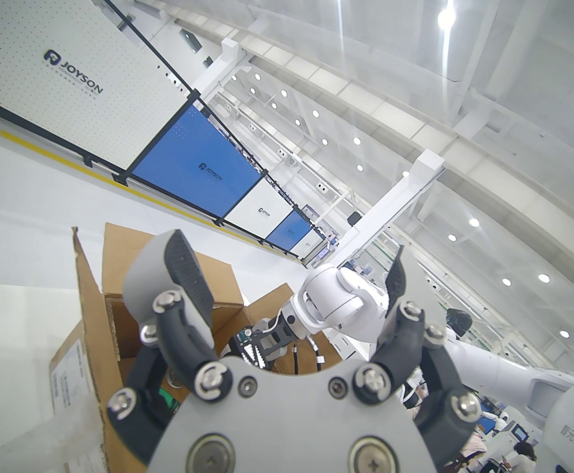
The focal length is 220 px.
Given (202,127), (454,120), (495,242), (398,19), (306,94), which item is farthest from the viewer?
(306,94)

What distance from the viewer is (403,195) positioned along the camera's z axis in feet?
18.621

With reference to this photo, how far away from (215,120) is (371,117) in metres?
4.796

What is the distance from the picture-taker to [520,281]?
5.624 m

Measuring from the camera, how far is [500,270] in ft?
19.981

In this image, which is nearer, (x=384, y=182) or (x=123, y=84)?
(x=123, y=84)

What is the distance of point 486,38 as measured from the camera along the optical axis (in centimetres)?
315.8

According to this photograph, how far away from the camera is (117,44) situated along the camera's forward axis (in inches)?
54.62

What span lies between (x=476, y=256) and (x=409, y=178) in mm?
3511

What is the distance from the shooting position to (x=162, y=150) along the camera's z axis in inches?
82.37

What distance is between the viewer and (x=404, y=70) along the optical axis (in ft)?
15.167

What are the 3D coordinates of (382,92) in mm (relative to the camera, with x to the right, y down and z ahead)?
(2315, -3758, 5443)

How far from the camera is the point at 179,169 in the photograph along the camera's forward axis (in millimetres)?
2350

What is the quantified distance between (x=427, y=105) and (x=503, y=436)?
24.318ft

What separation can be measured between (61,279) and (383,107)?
6.714 meters

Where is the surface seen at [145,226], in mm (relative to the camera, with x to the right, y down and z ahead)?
(-1312, -86, 1871)

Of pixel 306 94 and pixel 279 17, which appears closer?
pixel 279 17

